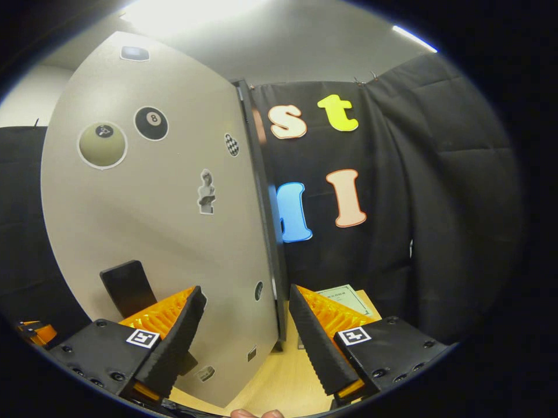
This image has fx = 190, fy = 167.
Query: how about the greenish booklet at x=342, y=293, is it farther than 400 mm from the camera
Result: Yes.
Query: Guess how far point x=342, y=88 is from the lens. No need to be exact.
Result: About 927 mm.
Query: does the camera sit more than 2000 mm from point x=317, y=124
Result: No.
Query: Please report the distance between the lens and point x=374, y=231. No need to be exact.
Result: About 881 mm.
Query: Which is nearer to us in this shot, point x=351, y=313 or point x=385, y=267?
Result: Point x=351, y=313.
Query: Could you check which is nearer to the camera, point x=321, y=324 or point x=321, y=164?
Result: Point x=321, y=324.
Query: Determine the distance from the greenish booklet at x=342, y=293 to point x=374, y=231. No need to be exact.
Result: About 400 mm.
